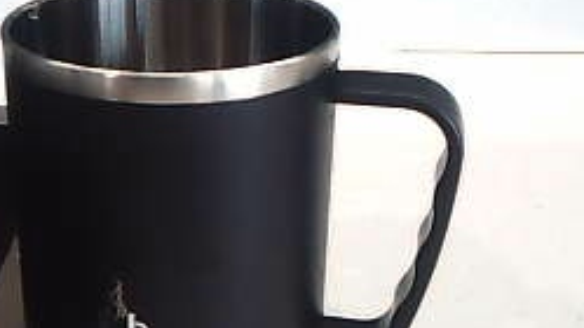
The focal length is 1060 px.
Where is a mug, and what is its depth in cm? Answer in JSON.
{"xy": [172, 104], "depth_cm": 22.7}
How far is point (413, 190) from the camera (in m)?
0.43
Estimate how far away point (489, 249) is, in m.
0.39
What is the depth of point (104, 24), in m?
0.28
